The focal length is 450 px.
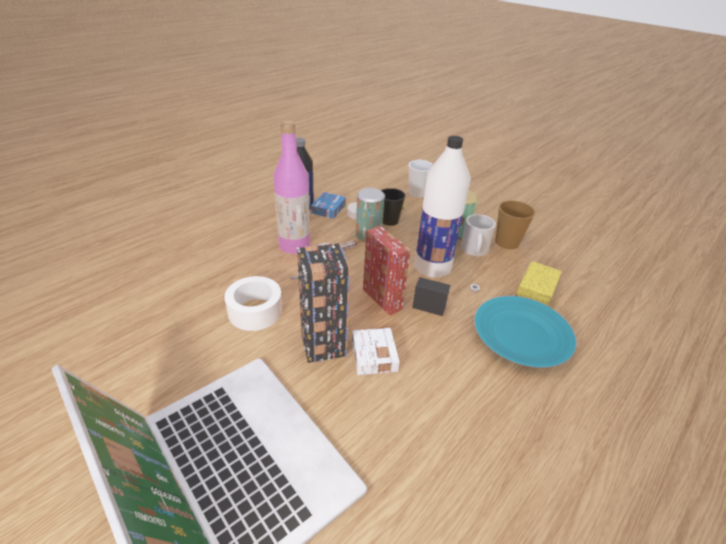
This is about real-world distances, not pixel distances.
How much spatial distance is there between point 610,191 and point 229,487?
1.36m

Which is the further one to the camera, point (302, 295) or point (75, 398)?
point (302, 295)

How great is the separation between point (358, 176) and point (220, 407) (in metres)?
0.89

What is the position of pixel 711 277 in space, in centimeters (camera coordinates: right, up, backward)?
(83.7, -1.4, -107.9)

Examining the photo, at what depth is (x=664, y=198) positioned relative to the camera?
4.578ft

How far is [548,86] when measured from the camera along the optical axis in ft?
7.61

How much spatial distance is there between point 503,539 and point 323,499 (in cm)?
24.5

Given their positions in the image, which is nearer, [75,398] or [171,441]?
[75,398]

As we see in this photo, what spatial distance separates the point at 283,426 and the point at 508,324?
490 millimetres

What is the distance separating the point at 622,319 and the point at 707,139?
1.38 meters

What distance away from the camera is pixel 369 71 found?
2389 mm

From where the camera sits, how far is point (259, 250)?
1078 millimetres

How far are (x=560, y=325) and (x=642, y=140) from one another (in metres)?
1.29

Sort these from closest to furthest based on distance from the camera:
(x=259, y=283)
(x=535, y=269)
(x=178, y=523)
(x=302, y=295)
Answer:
(x=178, y=523)
(x=302, y=295)
(x=259, y=283)
(x=535, y=269)

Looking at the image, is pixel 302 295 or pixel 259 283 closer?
pixel 302 295

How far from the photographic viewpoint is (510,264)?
1.08 m

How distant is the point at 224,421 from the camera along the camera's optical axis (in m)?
0.70

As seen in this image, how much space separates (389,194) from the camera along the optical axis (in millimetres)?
1195

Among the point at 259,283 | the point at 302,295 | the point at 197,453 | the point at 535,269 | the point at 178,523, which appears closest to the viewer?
the point at 178,523

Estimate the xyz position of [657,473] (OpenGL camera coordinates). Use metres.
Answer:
(0.445, -0.305, -0.680)

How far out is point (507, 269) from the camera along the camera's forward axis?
106.6cm

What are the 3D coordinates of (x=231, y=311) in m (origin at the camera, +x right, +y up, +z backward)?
(-0.249, -0.075, -0.856)

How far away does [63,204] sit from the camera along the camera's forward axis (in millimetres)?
1200
